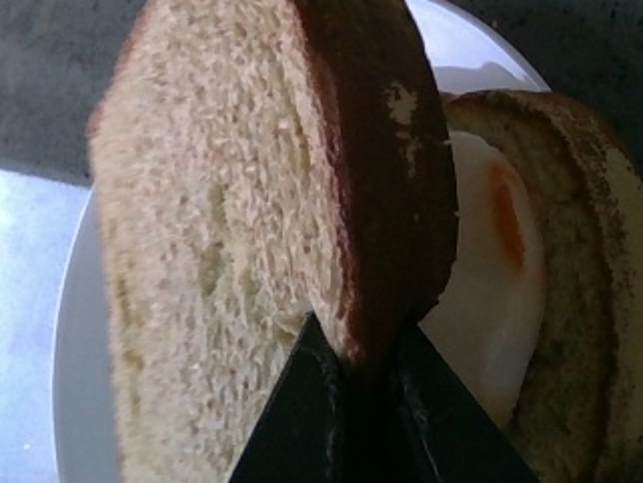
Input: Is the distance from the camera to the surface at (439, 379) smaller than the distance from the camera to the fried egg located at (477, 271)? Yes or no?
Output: Yes
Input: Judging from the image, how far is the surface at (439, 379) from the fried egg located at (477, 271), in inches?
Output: Around 2.4 inches
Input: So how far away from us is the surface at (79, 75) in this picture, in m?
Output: Around 0.377 meters
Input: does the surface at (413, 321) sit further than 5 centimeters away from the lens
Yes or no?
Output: Yes
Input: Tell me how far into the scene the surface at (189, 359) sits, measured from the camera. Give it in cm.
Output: Around 14.2 centimeters
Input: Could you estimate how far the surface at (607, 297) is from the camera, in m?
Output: Around 0.136 meters
